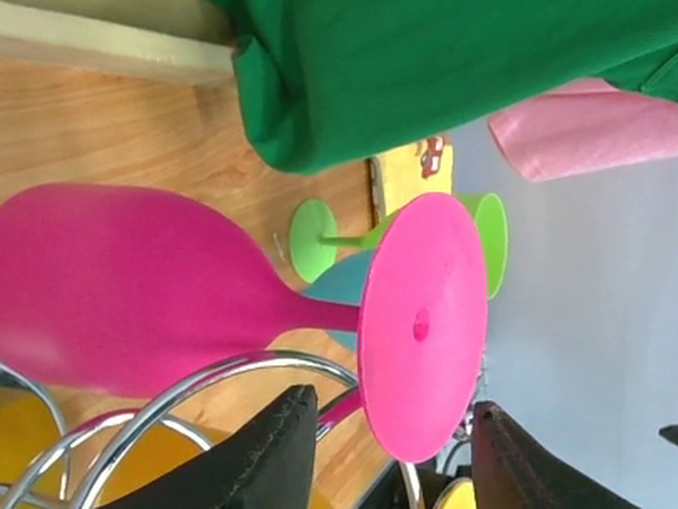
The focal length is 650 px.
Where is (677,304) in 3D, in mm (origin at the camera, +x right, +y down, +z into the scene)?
(436, 63, 805)

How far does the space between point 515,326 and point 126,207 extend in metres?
0.80

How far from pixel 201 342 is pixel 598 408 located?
0.84m

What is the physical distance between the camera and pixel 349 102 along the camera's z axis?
387 mm

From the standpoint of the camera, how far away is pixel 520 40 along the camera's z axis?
324 millimetres

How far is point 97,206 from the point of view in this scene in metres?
0.23

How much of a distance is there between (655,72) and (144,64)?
27.1 cm

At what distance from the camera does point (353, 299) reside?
0.42m

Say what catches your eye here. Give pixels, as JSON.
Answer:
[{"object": "rack wire", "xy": [181, 394]}]

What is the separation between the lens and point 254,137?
437mm

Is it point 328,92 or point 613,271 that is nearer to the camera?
point 328,92

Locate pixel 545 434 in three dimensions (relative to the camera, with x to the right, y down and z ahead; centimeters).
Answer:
(32.0, 27.9, 97.0)

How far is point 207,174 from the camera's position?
0.48 meters

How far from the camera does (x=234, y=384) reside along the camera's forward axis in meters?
0.51

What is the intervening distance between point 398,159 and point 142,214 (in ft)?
1.61

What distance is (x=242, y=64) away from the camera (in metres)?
0.42

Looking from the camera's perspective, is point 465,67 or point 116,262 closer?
point 116,262

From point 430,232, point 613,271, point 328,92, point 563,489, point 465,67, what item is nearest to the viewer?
point 563,489
